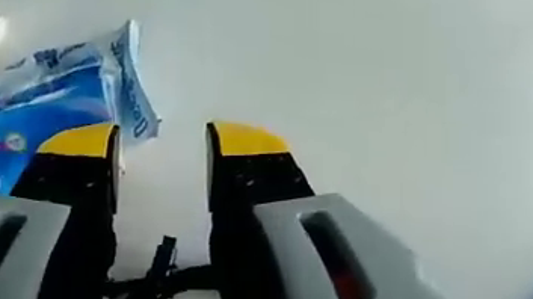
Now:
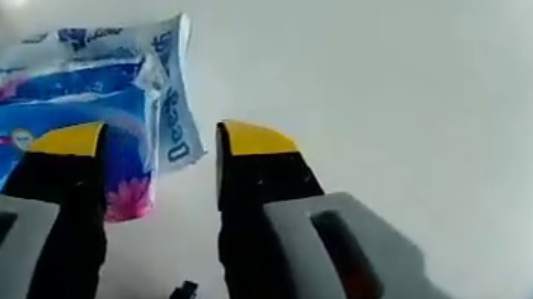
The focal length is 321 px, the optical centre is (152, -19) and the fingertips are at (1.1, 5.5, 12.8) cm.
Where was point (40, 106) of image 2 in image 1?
[26, 108]
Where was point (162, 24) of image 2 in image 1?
[116, 33]
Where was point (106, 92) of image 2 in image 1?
[74, 87]
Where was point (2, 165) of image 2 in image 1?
[1, 166]
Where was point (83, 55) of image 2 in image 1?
[57, 69]
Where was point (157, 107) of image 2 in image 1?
[111, 87]
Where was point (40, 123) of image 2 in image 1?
[27, 123]
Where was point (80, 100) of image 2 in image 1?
[56, 97]
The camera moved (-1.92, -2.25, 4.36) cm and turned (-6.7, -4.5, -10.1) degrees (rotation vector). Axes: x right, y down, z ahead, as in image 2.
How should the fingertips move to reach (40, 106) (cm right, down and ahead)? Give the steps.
Match in image 1: (26, 108)
Lens distortion: noticeable, but triangulation still works here
Corrected for the turn = (26, 108) rotated by (6.7, 4.5, 10.1) degrees = (42, 43)
Disparity in y = 43 − 106 = -63 px
Pixels from centre = 43 − (-19) = 62 px
Depth = (focal length × move down − pixels from centre × move ahead) ÷ disparity = (321 × (-2.25) − 62 × 4.36) ÷ (-63) = (-722.25 − 270.32) ÷ (-63) = -992.57 ÷ (-63) = 15.8 cm
Right of the camera ≈ -6.1 cm
Down from the camera ≈ 6.8 cm
Offset = (right, down, depth) − fingertips = (-6.1, 6.8, 15.8) − (1.1, 5.5, 12.8) = (-7.2, 1.3, 3.0) cm
Between the fingers? no
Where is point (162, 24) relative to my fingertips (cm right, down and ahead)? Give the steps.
Match in image 1: (116, 33)
Lens distortion: small
Corrected for the turn = (116, 33) rotated by (6.7, 4.5, 10.1) degrees = (136, -10)
Disparity in y = -10 − 24 = -34 px
Pixels from centre = -10 − (-19) = 9 px
Depth = (focal length × move down − pixels from centre × move ahead) ÷ disparity = (321 × (-2.25) − 9 × 4.36) ÷ (-34) = (-722.25 − 39.24) ÷ (-34) = -761.49 ÷ (-34) = 22.4 cm
Right of the camera = (x − centre x) × depth ÷ focal length = (162 − 152) × 22.4 ÷ 321 = 0.7 cm
Down from the camera = (y − centre y) × depth ÷ focal length = (24 − (-19)) × 22.4 ÷ 321 = 3.0 cm
Offset = (right, down, depth) − fingertips = (0.7, 3.0, 22.4) − (1.1, 5.5, 12.8) = (-0.4, -2.5, 9.6) cm
Between the fingers? no
